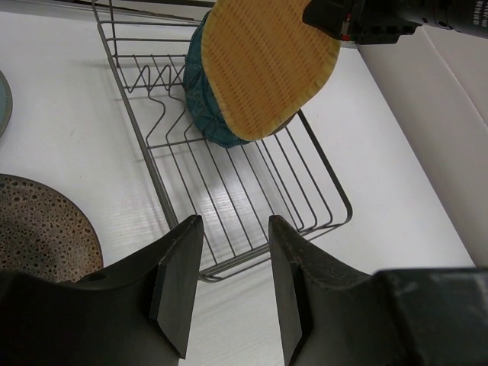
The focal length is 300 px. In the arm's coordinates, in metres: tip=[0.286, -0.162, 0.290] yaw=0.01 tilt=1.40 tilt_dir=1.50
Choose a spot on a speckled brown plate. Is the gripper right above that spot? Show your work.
Speckled brown plate: at (48, 238)
Going straight down, the gripper lands at: (152, 295)
Gap right in the picture ≈ -0.128 m
Gap up in the picture ≈ 0.055 m
Picture right, in the arm's axes = (cos(yaw), sin(yaw)) = (cos(0.01), sin(0.01)) = (1.000, 0.010)
Picture up, in the arm's axes = (-sin(yaw), cos(yaw)) = (-0.010, 1.000)
Move = gap right * picture right + gap up * picture up = -0.128 * (1.000, 0.010) + 0.055 * (-0.010, 1.000) = (-0.129, 0.054) m
Goal = tip + move = (0.286, -0.162) + (-0.129, 0.054) = (0.157, -0.108) m
Distance to move = sqrt((-0.129)^2 + 0.054^2) = 0.140 m
Lined up (within 0.02 m)? 0.140 >= 0.02, so no
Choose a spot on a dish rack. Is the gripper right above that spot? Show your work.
Dish rack: at (280, 174)
Going straight down, the gripper lands at: (152, 295)
Gap right in the picture ≈ 0.193 m
Gap up in the picture ≈ 0.216 m
Picture right, in the arm's axes = (cos(yaw), sin(yaw)) = (cos(0.01), sin(0.01)) = (1.000, 0.010)
Picture up, in the arm's axes = (-sin(yaw), cos(yaw)) = (-0.010, 1.000)
Move = gap right * picture right + gap up * picture up = 0.193 * (1.000, 0.010) + 0.216 * (-0.010, 1.000) = (0.191, 0.218) m
Goal = tip + move = (0.286, -0.162) + (0.191, 0.218) = (0.477, 0.056) m
Distance to move = sqrt(0.191^2 + 0.218^2) = 0.290 m
Lined up (within 0.02 m)? 0.290 >= 0.02, so no
